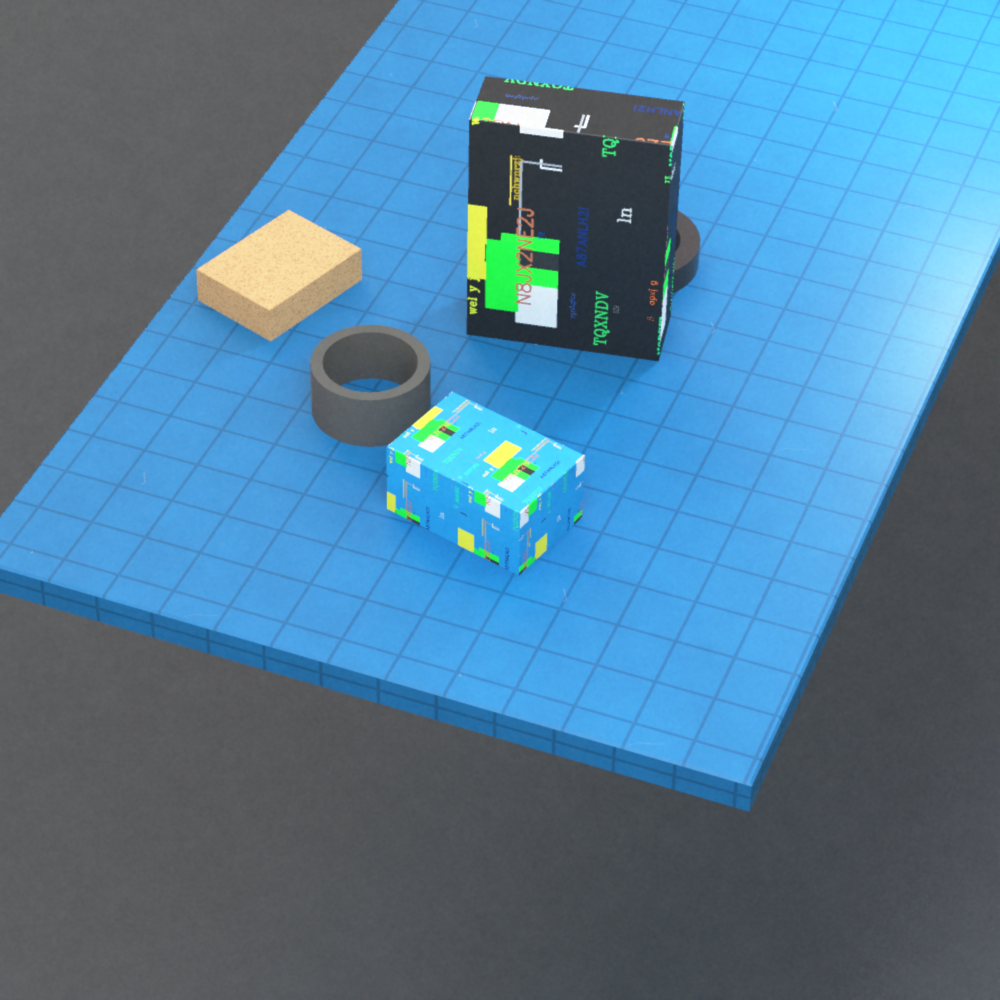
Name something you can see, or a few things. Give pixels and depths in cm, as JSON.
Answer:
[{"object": "box", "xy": [572, 217], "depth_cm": 251.6}]

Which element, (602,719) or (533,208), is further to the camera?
(533,208)

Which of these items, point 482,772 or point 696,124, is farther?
point 482,772

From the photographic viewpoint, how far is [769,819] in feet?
10.696

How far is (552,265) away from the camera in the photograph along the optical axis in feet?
8.371

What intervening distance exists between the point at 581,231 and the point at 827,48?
52.9cm

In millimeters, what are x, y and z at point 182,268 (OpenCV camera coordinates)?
(-396, -289, 3945)

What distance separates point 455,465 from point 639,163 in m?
0.286

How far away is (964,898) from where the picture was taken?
3.184 metres

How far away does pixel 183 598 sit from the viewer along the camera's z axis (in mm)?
2373

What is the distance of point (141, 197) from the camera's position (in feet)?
13.305

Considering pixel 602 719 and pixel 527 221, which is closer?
pixel 602 719

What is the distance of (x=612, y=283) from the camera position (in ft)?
8.370

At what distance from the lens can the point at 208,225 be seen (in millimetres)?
4013

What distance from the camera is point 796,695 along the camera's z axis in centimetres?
232.3

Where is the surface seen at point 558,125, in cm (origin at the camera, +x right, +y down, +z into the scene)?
(4.6, -29.2, 246.9)

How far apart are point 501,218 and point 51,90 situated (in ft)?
6.019

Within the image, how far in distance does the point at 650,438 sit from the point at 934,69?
603 mm
